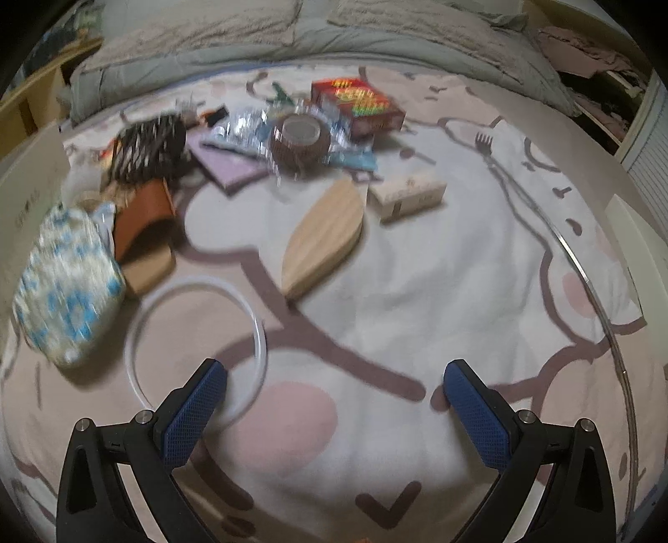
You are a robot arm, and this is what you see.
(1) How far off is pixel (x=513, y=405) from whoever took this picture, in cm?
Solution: 10.4 centimetres
